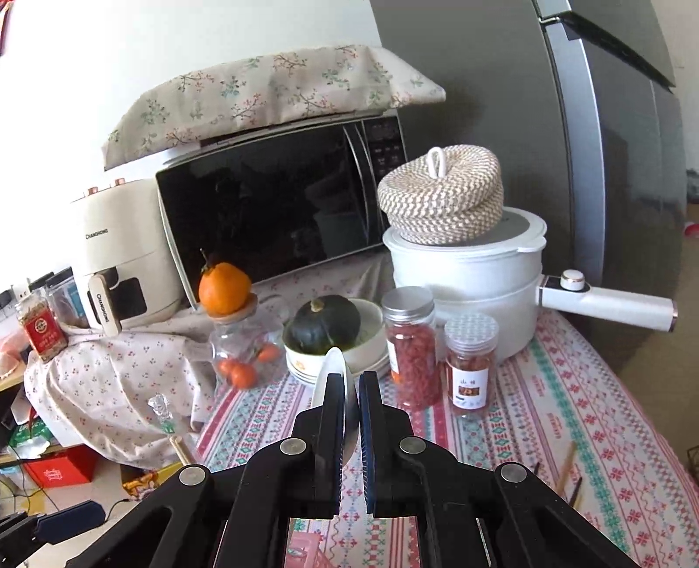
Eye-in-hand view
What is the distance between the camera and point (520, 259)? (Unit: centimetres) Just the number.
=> 34.7
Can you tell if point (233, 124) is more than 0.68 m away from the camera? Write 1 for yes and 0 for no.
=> 0
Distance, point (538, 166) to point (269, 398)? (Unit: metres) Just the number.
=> 0.617
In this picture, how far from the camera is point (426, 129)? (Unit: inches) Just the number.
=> 29.6
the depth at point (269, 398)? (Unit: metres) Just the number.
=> 0.457
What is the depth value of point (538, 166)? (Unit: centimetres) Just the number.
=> 49.0
